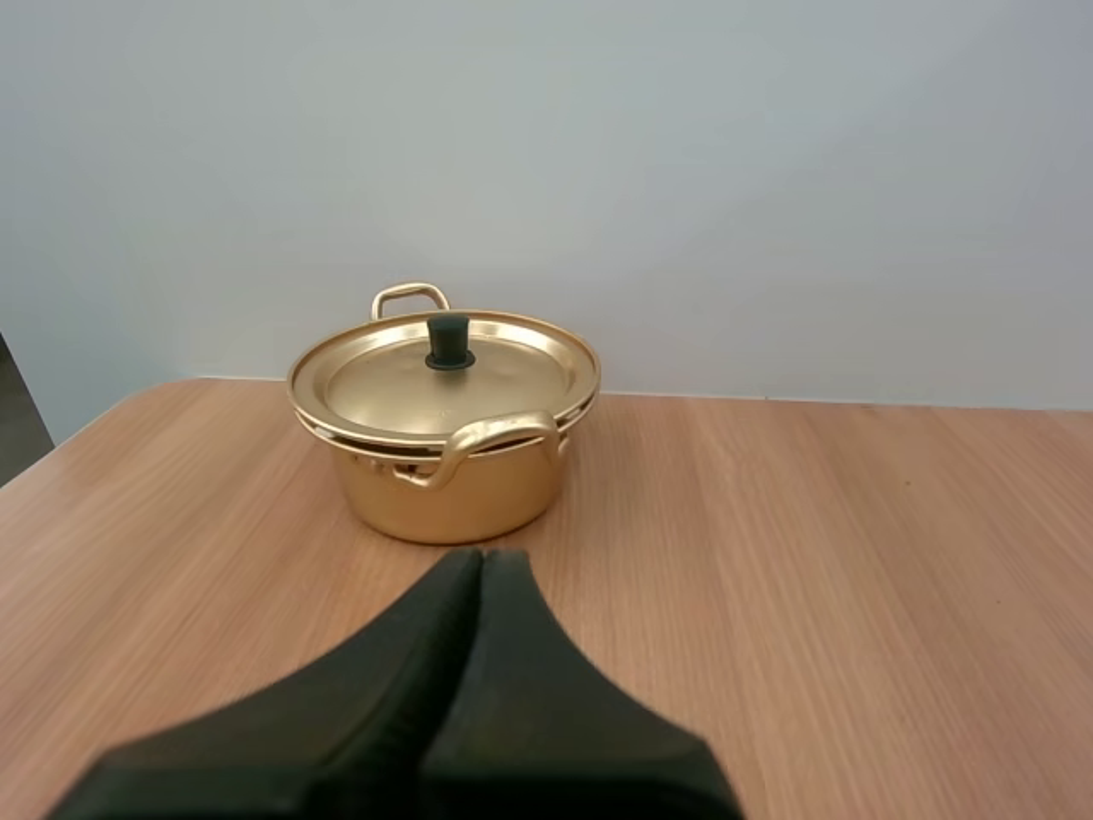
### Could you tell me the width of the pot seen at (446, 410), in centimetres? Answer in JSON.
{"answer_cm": 15.7}

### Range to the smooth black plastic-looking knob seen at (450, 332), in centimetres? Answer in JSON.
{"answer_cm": 35.6}

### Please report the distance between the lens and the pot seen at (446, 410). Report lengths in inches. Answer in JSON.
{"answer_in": 12.7}

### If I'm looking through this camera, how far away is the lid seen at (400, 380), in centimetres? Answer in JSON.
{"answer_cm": 35.4}

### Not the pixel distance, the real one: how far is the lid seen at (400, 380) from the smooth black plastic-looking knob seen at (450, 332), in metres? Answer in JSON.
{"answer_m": 0.037}

